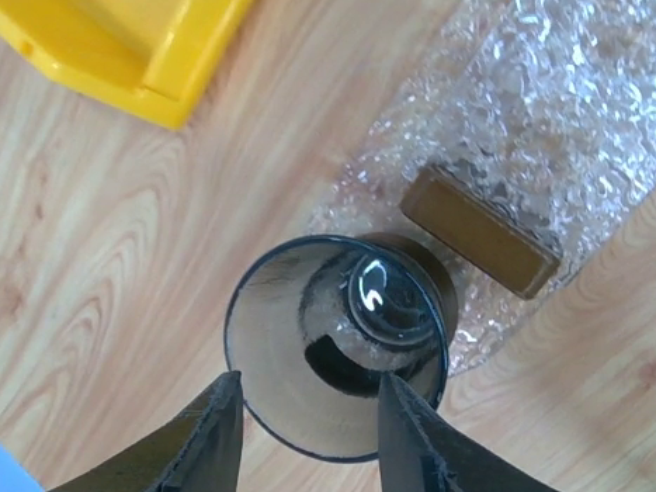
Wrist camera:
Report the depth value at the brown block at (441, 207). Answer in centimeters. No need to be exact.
Somewhere near 22 centimeters.
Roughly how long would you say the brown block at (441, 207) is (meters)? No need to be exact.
It's 0.06 meters long.
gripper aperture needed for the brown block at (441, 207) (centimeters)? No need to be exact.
2 centimeters wide.
